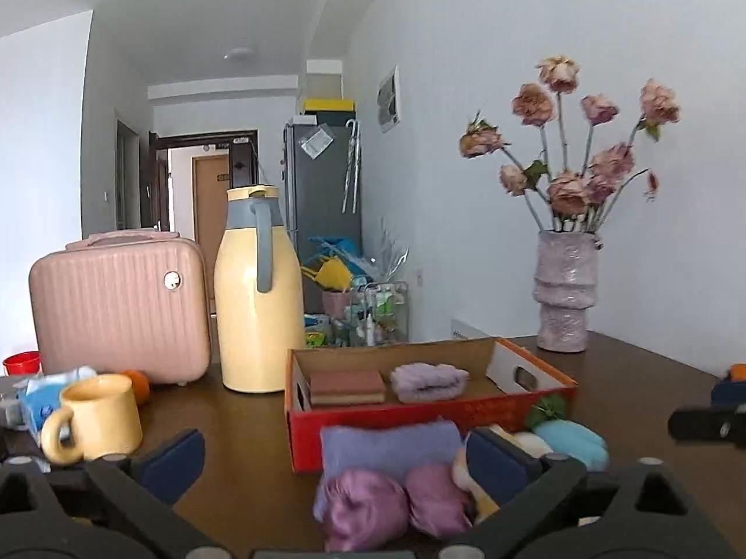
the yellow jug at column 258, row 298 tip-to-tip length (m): 0.308
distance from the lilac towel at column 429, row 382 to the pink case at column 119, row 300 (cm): 47.8
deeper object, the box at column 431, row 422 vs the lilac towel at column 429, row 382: lilac towel
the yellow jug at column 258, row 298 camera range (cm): 61.3
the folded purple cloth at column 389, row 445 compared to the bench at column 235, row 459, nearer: folded purple cloth
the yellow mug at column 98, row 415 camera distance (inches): 16.8
